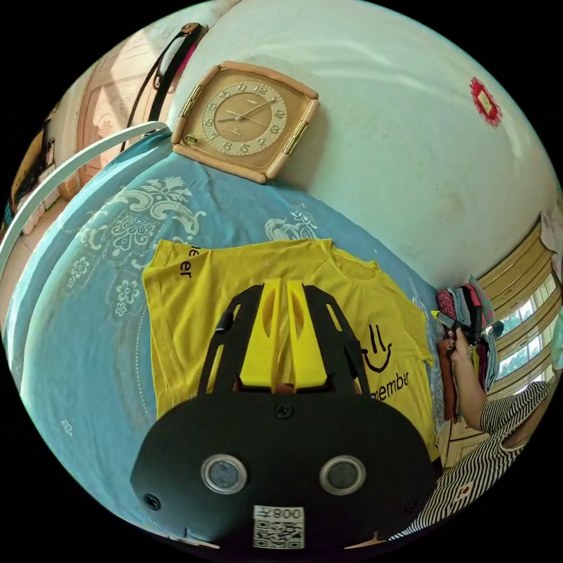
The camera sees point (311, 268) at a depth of 0.483 m.
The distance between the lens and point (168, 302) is 0.256 m.
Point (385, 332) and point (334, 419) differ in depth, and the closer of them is point (334, 419).
